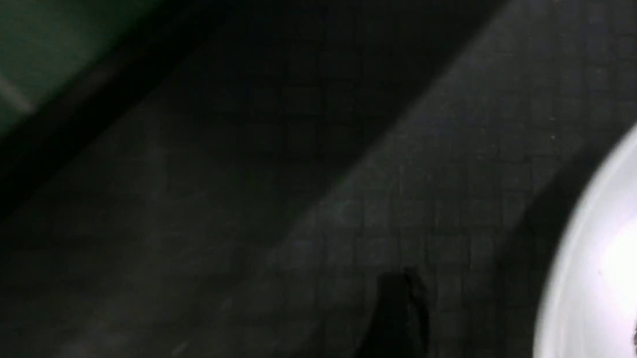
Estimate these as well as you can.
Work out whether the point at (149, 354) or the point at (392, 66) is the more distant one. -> The point at (392, 66).
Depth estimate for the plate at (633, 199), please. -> 0.15m.
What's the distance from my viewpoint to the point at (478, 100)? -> 0.15m.
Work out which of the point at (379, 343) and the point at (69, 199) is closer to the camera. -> The point at (379, 343).
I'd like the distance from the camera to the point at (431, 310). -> 0.15m.
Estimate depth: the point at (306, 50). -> 0.14m.
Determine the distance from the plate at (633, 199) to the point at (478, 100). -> 0.05m.
